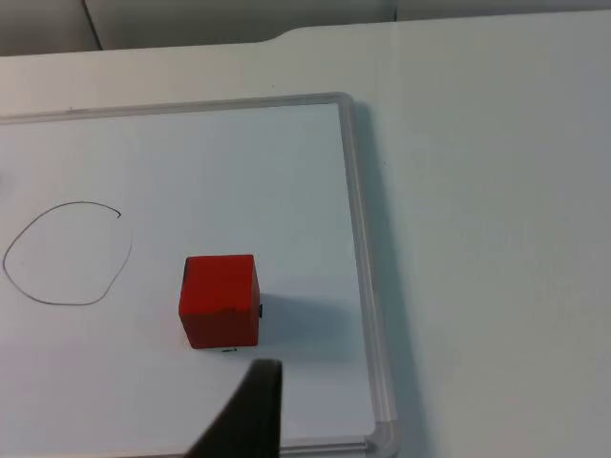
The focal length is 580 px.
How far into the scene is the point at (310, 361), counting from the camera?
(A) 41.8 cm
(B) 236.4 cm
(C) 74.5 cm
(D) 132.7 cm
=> (A) 41.8 cm
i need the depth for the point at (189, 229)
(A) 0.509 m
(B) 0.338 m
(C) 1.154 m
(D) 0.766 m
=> (A) 0.509 m
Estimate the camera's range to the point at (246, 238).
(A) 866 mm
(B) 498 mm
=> (B) 498 mm
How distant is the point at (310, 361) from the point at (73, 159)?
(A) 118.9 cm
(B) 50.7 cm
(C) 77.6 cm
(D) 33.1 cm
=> (D) 33.1 cm
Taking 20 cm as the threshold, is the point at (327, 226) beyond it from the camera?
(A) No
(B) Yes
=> (B) Yes
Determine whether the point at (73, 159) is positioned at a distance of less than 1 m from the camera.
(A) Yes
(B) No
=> (A) Yes
